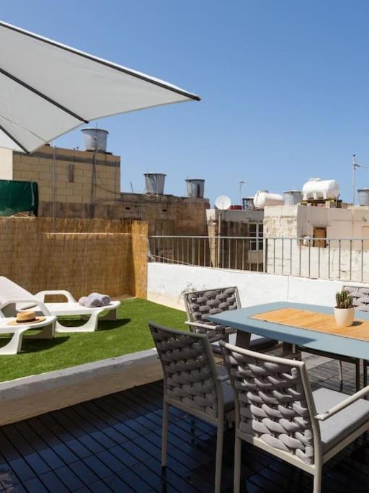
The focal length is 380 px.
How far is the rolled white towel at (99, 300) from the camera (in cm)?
605.9
